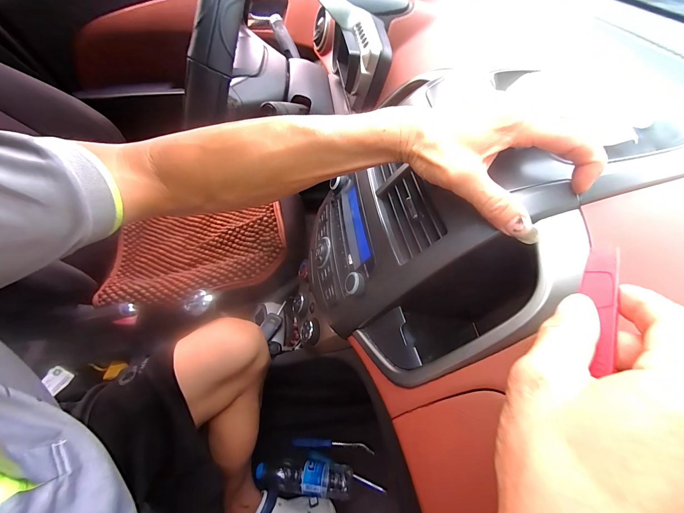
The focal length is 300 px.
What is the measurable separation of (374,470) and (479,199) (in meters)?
0.71

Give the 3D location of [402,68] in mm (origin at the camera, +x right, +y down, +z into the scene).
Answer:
(105, -328, 522)

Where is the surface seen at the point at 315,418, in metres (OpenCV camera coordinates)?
(-0.063, 0.389, 0.718)

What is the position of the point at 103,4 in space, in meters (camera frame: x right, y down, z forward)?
(-0.538, -0.569, 0.675)

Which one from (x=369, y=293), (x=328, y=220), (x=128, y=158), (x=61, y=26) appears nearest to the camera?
(x=128, y=158)

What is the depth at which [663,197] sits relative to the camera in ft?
0.77

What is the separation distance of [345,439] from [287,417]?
0.15 m

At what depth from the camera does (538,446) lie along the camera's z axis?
0.12 m

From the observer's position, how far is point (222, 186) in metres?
0.27

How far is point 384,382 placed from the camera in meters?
0.31

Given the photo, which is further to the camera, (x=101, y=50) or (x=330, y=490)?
(x=101, y=50)

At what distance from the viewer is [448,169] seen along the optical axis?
0.22 meters

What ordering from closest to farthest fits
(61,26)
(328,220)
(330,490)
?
(328,220)
(330,490)
(61,26)

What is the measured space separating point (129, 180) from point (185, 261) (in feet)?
1.82

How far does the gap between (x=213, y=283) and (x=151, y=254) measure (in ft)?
0.96

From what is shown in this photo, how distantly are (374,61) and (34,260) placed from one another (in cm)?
44.6

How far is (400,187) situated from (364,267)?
0.10 m

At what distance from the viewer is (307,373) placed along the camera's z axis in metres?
0.58

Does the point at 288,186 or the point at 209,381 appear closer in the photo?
the point at 288,186

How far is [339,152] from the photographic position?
0.857 ft

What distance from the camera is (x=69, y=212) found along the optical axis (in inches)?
8.43

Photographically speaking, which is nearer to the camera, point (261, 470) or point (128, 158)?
point (128, 158)

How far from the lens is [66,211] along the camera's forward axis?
0.21 meters
